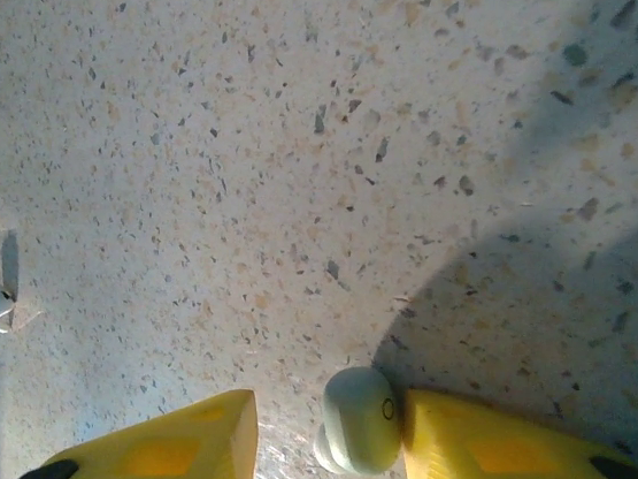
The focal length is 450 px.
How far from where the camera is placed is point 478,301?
8.0 centimetres

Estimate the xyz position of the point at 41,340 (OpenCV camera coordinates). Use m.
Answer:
(-0.144, 0.052, 0.233)

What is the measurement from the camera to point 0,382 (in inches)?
11.96

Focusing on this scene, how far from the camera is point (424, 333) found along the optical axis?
88 mm

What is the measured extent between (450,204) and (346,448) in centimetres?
5.2

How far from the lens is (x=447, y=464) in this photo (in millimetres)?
62

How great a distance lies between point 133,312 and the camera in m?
0.162

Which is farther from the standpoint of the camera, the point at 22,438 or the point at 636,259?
the point at 22,438

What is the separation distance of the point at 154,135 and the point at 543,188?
0.353 ft

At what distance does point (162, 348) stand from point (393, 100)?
4.59 inches

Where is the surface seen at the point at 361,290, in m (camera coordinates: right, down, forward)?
(0.009, 0.011, 0.096)

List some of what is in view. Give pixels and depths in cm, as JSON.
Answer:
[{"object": "speckled stone-look tabletop", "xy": [297, 137], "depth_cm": 9.9}, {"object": "tiny pale glossy plastic earbud", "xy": [358, 419], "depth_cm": 8.8}]

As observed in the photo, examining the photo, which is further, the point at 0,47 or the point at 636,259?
the point at 0,47

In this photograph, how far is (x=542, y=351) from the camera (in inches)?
2.93

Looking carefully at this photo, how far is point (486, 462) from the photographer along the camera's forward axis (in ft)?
0.223

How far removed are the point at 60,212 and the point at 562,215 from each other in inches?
7.40

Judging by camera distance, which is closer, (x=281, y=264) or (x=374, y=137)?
(x=374, y=137)

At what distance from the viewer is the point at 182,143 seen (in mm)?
126
